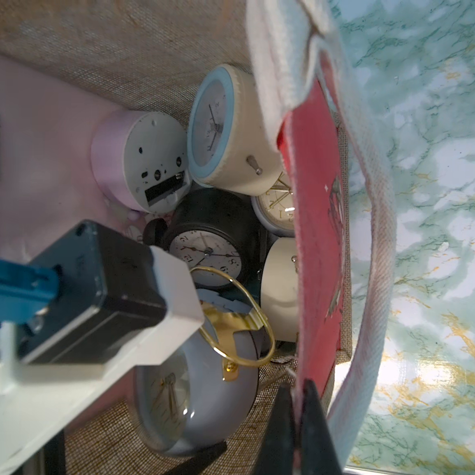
Prompt: How far away is the black round clock from the hand's fingertips (centimeters)? A rough figure will do.
Response: 16 cm

